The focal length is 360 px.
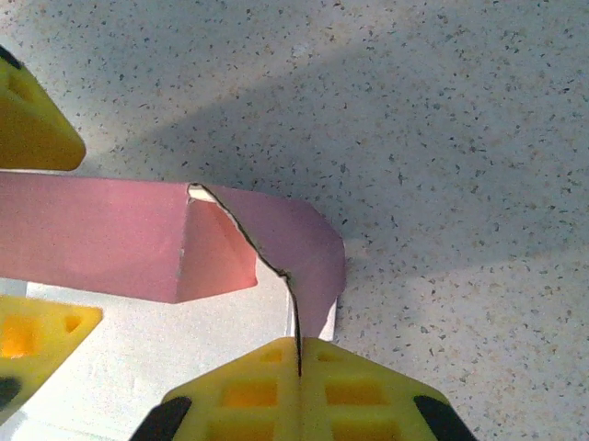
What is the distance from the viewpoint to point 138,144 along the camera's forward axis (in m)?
0.23

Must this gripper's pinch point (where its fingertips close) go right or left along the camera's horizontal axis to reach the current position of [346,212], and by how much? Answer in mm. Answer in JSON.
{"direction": "right", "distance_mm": 27}

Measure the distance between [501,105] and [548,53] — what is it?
0.105ft

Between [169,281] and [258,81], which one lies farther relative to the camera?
[258,81]

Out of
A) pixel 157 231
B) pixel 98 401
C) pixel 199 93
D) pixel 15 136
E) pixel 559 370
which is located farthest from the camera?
pixel 98 401

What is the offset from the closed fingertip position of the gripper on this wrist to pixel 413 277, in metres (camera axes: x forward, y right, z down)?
(0.099, 0.062, -0.006)

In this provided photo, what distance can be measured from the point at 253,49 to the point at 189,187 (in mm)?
161

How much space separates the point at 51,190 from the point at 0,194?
16mm

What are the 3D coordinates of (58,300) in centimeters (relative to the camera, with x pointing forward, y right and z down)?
(24.5, -16.3, 5.3)

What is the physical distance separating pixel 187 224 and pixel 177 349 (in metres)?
0.17

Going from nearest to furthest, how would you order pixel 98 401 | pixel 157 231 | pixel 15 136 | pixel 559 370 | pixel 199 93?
pixel 157 231 < pixel 15 136 < pixel 559 370 < pixel 199 93 < pixel 98 401

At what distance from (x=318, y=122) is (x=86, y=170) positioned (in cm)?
15.7

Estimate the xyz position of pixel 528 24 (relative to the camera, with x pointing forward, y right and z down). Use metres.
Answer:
(0.178, 0.116, -0.100)

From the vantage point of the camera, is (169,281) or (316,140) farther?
(316,140)

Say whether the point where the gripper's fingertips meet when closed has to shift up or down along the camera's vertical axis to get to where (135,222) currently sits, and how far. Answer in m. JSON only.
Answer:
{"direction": "up", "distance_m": 0.035}

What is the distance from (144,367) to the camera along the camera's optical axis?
230mm

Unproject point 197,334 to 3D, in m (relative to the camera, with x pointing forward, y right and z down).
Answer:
(0.221, -0.061, 0.068)

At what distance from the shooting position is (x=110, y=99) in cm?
23.3

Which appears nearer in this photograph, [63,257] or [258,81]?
[63,257]

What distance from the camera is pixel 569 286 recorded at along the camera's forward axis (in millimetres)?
176

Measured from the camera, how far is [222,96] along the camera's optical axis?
21.5cm

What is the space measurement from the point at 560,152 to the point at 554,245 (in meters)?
0.05

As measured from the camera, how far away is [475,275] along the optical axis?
0.608 feet

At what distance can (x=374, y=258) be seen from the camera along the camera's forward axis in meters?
0.20

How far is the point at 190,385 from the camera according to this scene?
0.220 ft

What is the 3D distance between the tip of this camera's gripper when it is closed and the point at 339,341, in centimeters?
11.5

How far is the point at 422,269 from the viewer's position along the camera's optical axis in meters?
0.19
